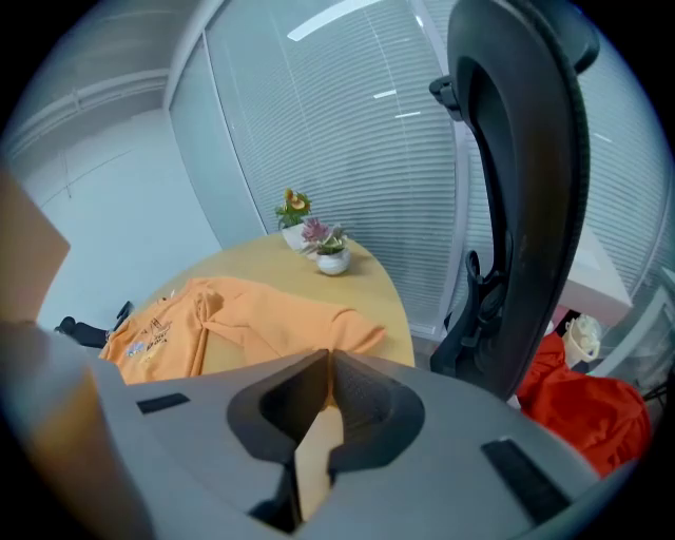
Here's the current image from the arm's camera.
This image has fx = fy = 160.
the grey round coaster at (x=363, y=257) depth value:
No grey round coaster in this image.
